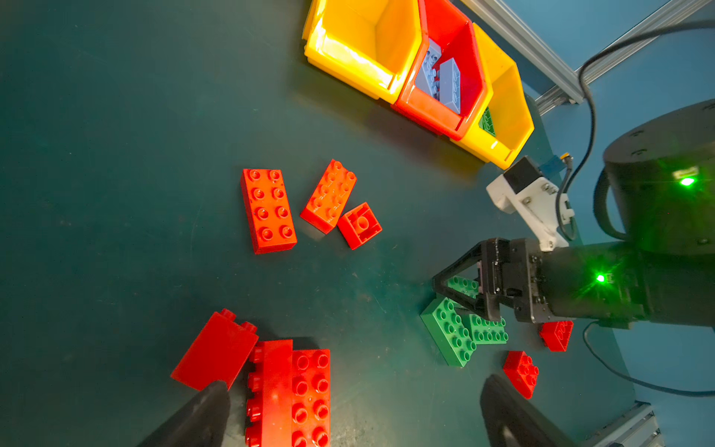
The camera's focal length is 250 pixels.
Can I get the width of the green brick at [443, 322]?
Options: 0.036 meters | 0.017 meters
0.036 meters
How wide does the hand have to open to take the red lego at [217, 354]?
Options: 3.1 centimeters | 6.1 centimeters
3.1 centimeters
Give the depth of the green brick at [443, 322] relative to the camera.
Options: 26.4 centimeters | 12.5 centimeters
26.4 centimeters
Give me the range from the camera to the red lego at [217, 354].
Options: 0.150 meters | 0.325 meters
0.150 meters
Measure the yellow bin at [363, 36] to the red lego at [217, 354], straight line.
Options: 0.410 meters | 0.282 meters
0.410 meters
